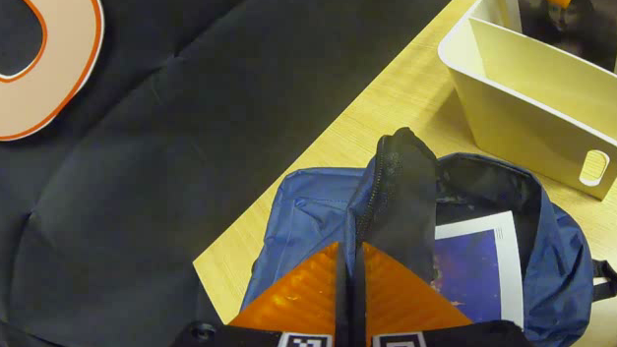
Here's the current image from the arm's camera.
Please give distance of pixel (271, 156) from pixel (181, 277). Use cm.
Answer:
approx 35.3 centimetres
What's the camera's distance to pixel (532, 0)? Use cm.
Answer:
23.0 centimetres.
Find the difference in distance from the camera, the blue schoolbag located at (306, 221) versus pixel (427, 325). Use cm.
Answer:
About 28.7 centimetres further away.
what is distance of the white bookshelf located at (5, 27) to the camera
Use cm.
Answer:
I don't see the white bookshelf anywhere in the frame.
